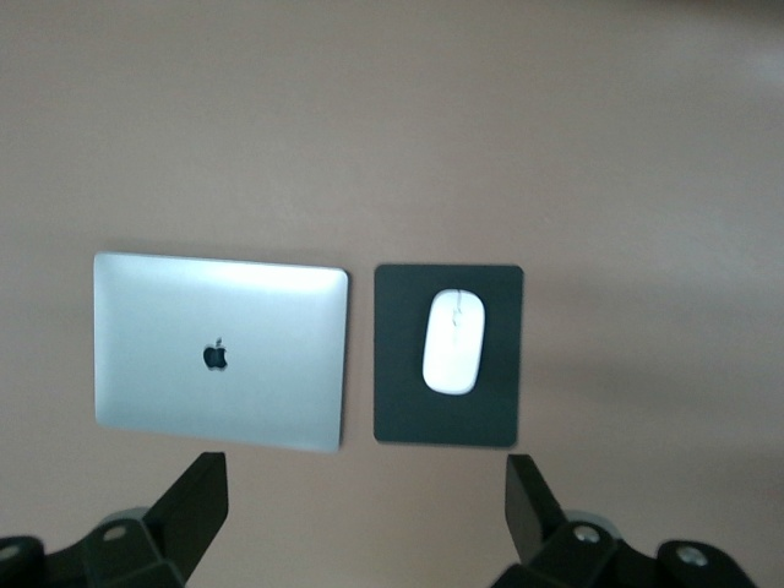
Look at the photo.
The distance separating the silver laptop from the fingertips is 43.5 centimetres.
Looking down the gripper's axis, the fingertips are behind the white mouse by 34.9 centimetres.
The left/right gap between the gripper fingers and the white mouse measures 7.5 centimetres to the right.
